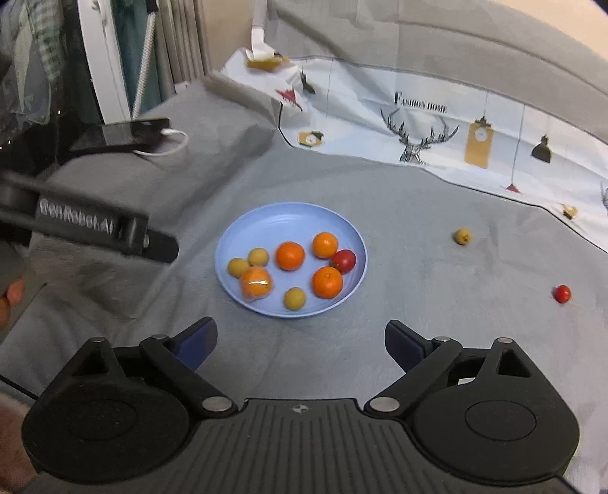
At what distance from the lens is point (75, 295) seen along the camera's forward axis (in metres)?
0.243

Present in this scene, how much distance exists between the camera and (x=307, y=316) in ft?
0.984

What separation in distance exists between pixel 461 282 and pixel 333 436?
37.0 centimetres

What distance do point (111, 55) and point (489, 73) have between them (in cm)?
113.3

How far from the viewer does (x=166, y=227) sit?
0.364 meters

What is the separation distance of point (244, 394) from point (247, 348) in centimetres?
5.1

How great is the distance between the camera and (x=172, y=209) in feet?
1.189

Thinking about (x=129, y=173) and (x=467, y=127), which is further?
(x=467, y=127)

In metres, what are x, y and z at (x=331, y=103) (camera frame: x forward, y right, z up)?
(0.596, 0.067, 0.355)

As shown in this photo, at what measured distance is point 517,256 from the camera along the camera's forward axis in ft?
1.218

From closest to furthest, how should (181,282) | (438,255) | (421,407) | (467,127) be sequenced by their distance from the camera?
(421,407) < (181,282) < (438,255) < (467,127)

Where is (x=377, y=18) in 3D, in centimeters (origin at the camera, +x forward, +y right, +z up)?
(44.9, 16.6, 52.3)

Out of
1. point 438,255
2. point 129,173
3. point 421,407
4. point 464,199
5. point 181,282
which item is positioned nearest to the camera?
point 421,407

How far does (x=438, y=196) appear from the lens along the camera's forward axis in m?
0.467

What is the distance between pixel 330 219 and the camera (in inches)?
16.04

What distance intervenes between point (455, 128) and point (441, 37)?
0.215 m

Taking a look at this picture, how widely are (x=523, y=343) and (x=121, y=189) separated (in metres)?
0.545

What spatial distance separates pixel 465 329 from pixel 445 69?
52.7 centimetres

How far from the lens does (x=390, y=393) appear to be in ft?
0.202

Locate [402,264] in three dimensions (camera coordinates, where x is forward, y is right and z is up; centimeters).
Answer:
(37.6, 13.8, -1.3)

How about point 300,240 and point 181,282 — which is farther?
point 300,240

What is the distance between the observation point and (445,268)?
1.203ft

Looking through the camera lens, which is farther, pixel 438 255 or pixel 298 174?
pixel 298 174
